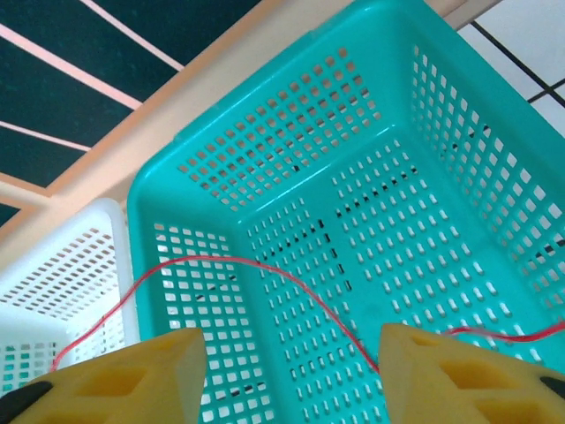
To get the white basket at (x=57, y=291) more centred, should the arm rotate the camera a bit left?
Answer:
yes
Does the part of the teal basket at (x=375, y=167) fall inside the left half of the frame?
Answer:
no
